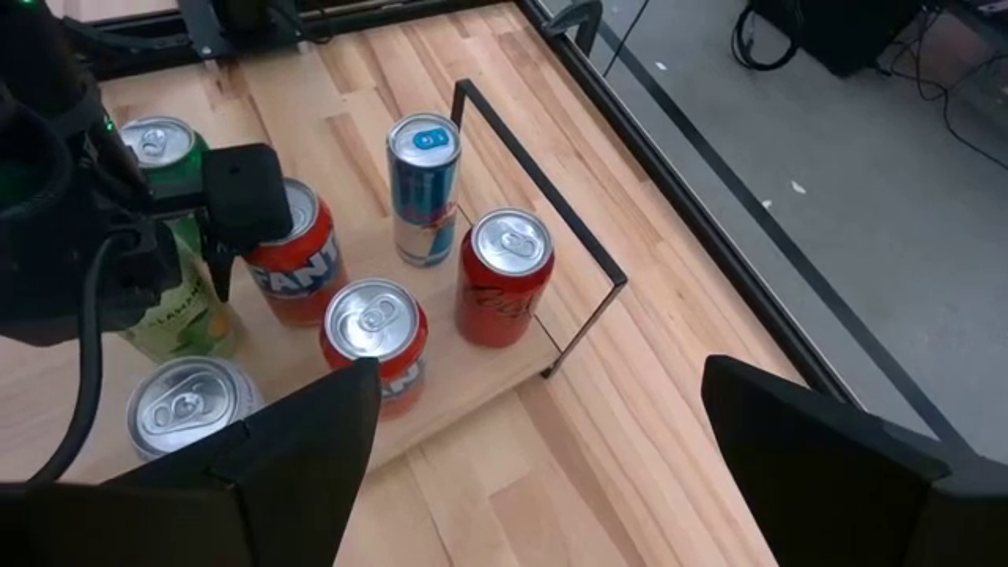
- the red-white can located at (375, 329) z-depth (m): 0.301
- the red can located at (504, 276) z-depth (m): 0.332
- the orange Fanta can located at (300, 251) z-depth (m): 0.329
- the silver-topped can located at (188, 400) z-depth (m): 0.269
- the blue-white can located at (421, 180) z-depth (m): 0.363
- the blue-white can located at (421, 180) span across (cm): 4.8
